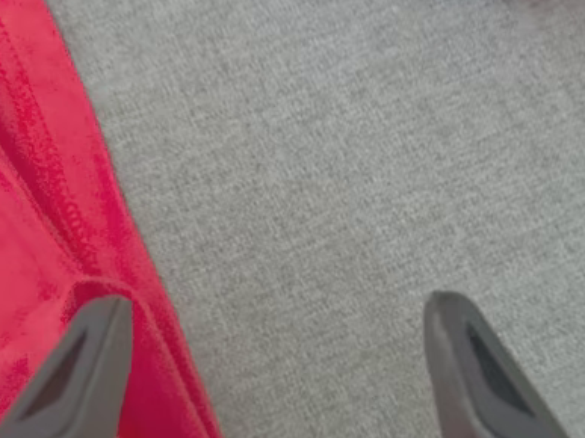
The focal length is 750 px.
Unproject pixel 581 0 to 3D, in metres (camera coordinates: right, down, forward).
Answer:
(0.072, -0.054, 0.189)

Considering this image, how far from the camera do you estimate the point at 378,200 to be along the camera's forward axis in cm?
16.8

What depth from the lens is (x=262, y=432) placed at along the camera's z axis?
15.0 centimetres

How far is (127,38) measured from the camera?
0.624ft

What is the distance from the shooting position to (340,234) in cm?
16.5

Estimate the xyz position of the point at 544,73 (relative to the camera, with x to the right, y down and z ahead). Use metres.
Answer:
(0.060, -0.035, 0.180)

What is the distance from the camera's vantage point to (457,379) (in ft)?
0.295

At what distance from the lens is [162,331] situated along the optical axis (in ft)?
0.513

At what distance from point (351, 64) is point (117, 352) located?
0.107m

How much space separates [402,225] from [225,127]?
0.048m

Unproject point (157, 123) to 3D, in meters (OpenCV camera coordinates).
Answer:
(-0.032, -0.022, 0.179)

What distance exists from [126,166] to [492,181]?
84 millimetres

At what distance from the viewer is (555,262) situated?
0.527 feet

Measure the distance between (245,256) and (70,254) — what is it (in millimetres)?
40

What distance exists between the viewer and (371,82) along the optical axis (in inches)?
7.11

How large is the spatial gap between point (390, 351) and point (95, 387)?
0.079m

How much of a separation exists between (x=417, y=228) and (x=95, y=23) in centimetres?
9.7

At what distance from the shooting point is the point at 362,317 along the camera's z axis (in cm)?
15.8
